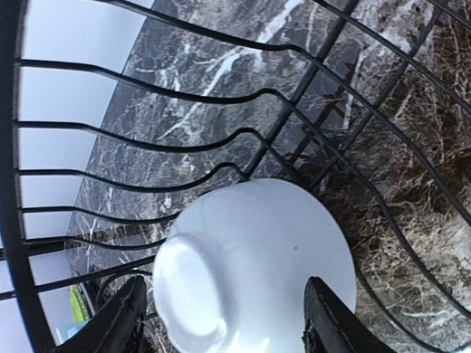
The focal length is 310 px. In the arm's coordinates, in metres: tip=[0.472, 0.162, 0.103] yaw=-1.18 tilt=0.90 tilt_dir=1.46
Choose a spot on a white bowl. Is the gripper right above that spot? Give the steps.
White bowl: at (242, 252)
Going straight down, the gripper lands at: (266, 273)
Error right in the image ≈ -0.010 m
Error up in the image ≈ 0.006 m
Image right, in the arm's axes = (cos(yaw), sin(yaw)) = (cos(-1.18), sin(-1.18)) = (0.381, -0.925)
Image up, in the arm's axes = (-sin(yaw), cos(yaw)) = (0.925, 0.381)
Move = error right × image right + error up × image up = -0.010 × (0.381, -0.925) + 0.006 × (0.925, 0.381) = (0.002, 0.012) m
Target = tip + move = (0.472, 0.162) + (0.002, 0.012) = (0.474, 0.174) m
Distance to move = √(0.002² + 0.012²) = 0.012 m
Lined up (within 0.02 m)? 0.012 < 0.02, so yes
